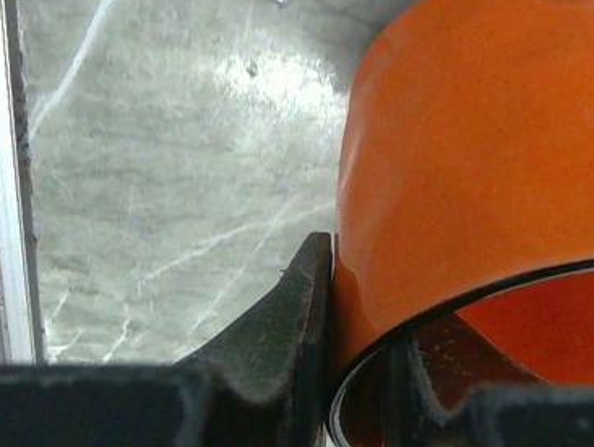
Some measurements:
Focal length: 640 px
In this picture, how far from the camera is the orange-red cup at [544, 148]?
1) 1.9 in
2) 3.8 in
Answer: 2
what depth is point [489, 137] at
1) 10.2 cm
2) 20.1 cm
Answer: 1
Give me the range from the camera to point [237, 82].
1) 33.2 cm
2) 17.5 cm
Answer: 2
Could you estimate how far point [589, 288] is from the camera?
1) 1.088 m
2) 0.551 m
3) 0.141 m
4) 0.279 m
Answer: 3
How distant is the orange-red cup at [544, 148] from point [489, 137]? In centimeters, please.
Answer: 1.0 cm
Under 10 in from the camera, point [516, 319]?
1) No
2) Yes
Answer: 2
